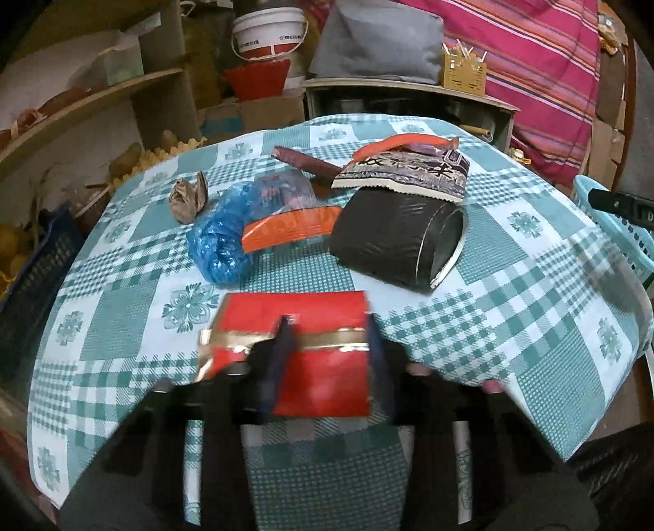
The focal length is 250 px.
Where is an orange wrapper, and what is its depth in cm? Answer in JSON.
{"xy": [286, 229], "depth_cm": 16.5}
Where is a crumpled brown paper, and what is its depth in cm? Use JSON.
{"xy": [189, 196], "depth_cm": 22.7}
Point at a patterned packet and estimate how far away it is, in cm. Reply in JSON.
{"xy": [405, 175], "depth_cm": 15.8}
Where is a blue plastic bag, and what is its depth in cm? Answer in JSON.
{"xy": [223, 240], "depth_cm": 16.1}
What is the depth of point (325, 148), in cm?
34.8
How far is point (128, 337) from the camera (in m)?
0.140
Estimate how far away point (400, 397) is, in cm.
6.7
